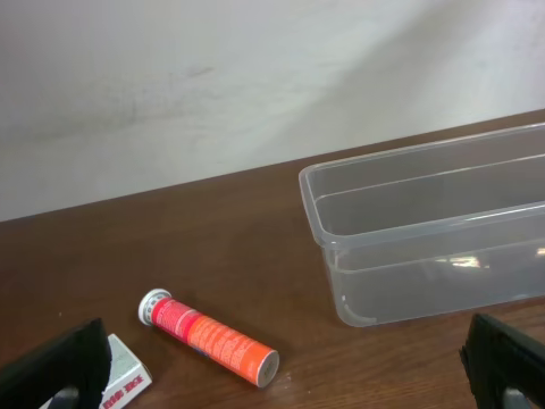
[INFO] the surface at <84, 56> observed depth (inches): 21.0
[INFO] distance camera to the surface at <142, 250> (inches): 18.4
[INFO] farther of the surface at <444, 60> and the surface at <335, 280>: surface at <444, 60>
